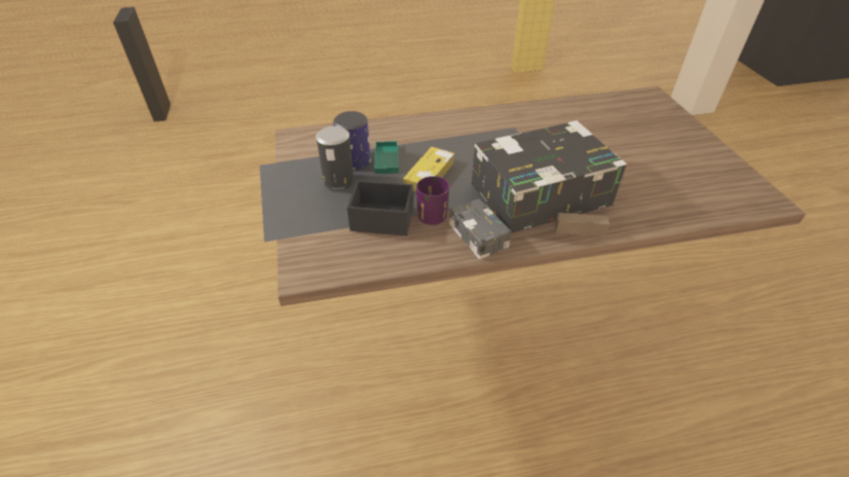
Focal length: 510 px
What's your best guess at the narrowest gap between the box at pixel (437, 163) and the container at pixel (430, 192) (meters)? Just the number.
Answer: 0.032
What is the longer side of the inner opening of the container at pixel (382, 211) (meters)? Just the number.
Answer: 0.104
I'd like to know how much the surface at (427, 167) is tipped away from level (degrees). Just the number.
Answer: 0
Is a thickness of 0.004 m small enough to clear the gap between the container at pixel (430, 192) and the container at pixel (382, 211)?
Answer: Yep.
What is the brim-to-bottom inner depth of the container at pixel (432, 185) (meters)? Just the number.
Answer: 0.069
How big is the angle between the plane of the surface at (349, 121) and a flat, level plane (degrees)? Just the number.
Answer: 1
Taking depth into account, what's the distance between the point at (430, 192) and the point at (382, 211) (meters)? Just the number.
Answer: 0.126
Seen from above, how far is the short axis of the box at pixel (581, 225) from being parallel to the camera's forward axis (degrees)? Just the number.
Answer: 6
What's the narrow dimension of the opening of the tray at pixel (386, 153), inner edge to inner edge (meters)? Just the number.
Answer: 0.048
